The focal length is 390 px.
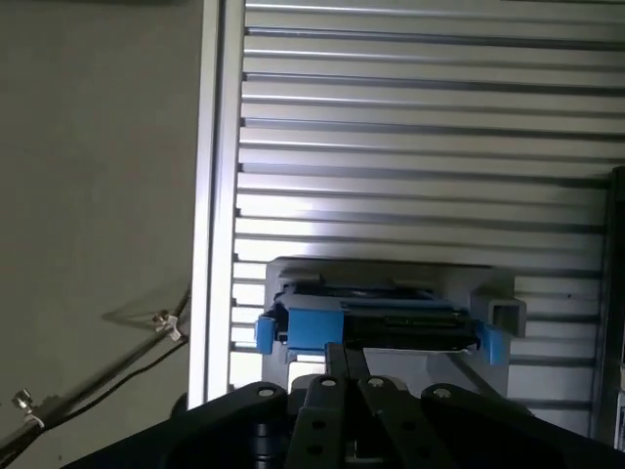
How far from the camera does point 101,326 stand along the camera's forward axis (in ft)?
3.81

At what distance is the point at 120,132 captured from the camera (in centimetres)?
116.8

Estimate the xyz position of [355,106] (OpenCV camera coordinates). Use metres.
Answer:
(0.039, -0.119, 0.344)

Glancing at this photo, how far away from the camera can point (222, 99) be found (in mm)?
350

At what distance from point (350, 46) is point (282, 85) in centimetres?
6.9

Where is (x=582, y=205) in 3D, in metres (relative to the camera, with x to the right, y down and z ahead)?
(0.240, -0.031, 0.340)

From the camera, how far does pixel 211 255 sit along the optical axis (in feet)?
1.14

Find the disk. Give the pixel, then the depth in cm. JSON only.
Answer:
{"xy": [392, 318], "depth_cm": 19.6}

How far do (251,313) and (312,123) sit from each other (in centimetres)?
17.8

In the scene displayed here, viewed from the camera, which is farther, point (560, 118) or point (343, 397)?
point (560, 118)

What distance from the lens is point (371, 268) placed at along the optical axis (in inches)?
13.40

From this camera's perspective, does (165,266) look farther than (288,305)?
Yes

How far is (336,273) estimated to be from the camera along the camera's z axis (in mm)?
340

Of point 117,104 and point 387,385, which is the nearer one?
point 387,385

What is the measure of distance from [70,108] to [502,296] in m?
1.33

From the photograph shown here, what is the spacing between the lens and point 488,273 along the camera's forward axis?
338 mm

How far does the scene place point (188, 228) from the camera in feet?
3.77

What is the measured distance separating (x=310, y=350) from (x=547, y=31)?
1.160ft
